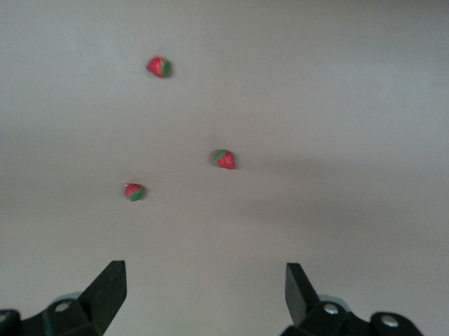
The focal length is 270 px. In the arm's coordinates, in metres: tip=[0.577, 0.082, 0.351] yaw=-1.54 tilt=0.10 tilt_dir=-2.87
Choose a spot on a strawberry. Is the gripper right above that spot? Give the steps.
Strawberry: at (223, 157)
Going straight down, the gripper lands at: (213, 161)
Gap right in the picture ≈ 0.017 m
Gap up in the picture ≈ 0.010 m
Picture right, in the arm's axes = (cos(yaw), sin(yaw)) = (cos(-1.54), sin(-1.54)) = (0.031, -1.000)
Picture up, in the arm's axes = (-sin(yaw), cos(yaw)) = (1.000, 0.031)
Move = gap right × picture right + gap up × picture up = 0.017 × (0.031, -1.000) + 0.010 × (1.000, 0.031) = (0.011, -0.017) m
Target = tip + move = (0.577, 0.082) + (0.011, -0.017) = (0.588, 0.065) m
Length of the move = √(0.011² + (-0.017)²) = 0.02025 m
Lined up (within 0.02 m)? 0.02025 ≥ 0.02, so no
